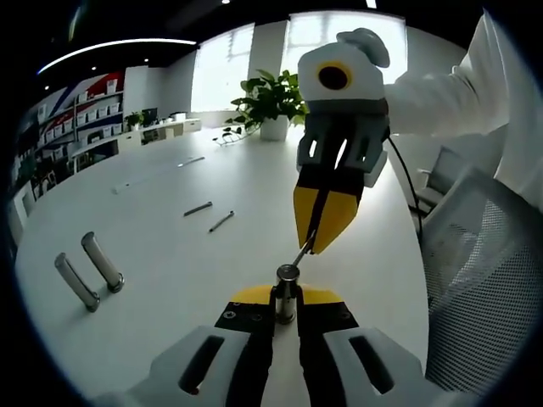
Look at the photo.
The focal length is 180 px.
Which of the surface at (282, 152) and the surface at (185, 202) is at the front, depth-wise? The surface at (185, 202).
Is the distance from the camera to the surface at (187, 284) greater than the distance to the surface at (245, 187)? No.
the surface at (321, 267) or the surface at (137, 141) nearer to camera The surface at (321, 267).
